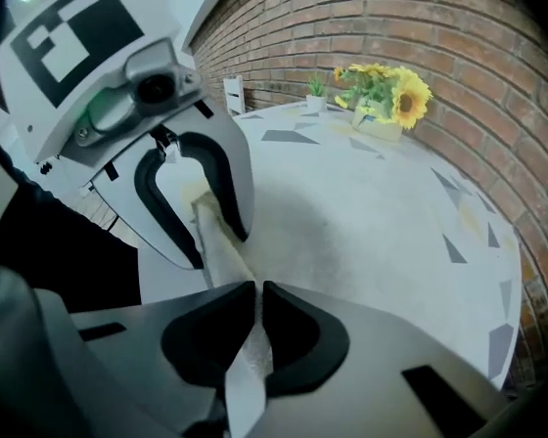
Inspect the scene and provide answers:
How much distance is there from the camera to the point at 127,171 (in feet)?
0.202

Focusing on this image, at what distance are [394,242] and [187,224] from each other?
23.3cm

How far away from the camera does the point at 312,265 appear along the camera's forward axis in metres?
0.127

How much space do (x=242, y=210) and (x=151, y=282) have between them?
0.124 m

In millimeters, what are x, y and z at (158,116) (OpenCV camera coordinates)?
(-67, -60, 61)

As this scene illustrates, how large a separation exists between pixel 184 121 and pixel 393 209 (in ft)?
0.751

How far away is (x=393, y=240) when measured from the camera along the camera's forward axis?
0.442 feet

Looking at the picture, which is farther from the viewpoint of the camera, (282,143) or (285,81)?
(285,81)

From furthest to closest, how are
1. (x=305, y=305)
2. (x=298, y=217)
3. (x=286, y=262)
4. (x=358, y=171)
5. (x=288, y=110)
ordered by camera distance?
(x=288, y=110) > (x=358, y=171) > (x=298, y=217) > (x=286, y=262) > (x=305, y=305)

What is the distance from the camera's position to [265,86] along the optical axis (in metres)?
0.621

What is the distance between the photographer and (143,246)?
14.2cm

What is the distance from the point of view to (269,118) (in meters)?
0.363

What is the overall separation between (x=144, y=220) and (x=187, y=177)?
17.2 cm

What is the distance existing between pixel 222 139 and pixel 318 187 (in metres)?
0.135

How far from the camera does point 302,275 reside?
12.2cm

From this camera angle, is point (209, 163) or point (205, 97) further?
point (209, 163)

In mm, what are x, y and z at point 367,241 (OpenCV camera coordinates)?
(94, 23, 137)

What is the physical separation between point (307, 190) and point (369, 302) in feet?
0.452

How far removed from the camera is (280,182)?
195mm

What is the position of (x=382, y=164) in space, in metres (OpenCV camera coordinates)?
(0.187, -0.091, 0.216)

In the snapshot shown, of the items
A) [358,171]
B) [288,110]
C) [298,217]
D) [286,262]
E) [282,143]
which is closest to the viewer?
[286,262]

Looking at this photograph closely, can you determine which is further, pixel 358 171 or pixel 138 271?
pixel 358 171

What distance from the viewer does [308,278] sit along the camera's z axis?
120 millimetres
